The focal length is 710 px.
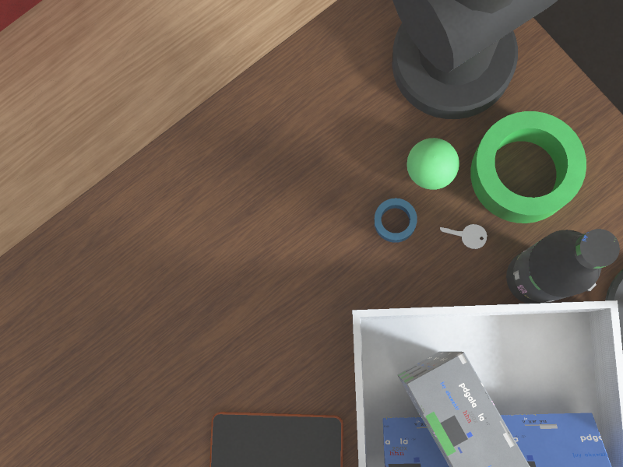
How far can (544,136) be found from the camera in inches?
30.49

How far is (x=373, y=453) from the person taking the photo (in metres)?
0.77

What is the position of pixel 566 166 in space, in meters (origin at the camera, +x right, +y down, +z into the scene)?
(0.271, -0.072, 0.758)

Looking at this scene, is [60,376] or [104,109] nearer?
[60,376]

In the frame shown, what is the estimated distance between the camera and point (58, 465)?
79.5cm

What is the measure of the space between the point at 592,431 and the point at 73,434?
0.55 m

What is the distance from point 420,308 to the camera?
71.5 cm

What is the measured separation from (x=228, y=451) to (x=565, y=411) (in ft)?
1.19

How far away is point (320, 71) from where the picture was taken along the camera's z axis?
84.3 cm

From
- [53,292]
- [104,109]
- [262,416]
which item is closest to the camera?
[262,416]

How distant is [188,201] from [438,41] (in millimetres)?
347

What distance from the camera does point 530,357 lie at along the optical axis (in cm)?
76.7

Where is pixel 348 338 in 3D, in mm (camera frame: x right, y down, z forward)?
(41, 117, 790)

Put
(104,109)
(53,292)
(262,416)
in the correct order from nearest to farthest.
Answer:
(262,416), (53,292), (104,109)

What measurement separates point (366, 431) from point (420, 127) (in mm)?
347

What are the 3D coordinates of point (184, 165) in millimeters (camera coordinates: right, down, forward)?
(-149, -80, 839)

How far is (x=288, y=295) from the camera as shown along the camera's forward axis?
2.636 feet

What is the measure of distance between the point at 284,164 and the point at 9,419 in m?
0.43

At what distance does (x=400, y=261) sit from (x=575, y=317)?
197 mm

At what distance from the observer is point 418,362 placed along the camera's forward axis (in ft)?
2.55

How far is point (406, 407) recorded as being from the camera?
2.526ft

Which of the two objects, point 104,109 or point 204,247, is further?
point 104,109
